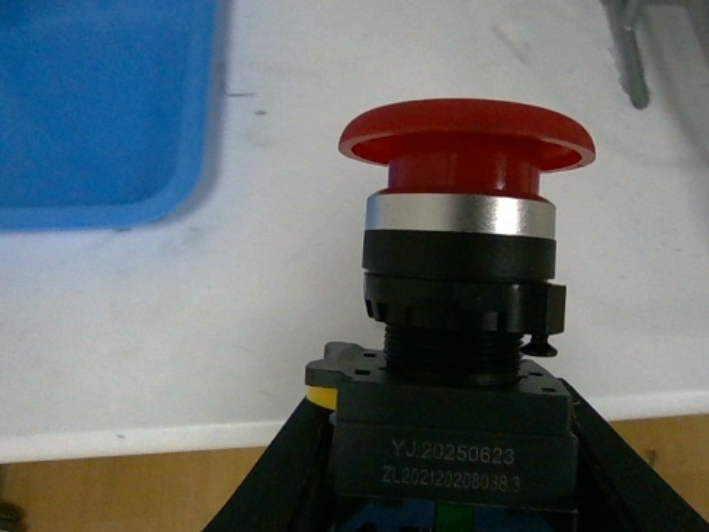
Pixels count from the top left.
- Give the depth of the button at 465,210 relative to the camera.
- 0.075 m
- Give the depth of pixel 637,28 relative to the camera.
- 0.402 m
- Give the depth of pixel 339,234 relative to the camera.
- 0.327 m
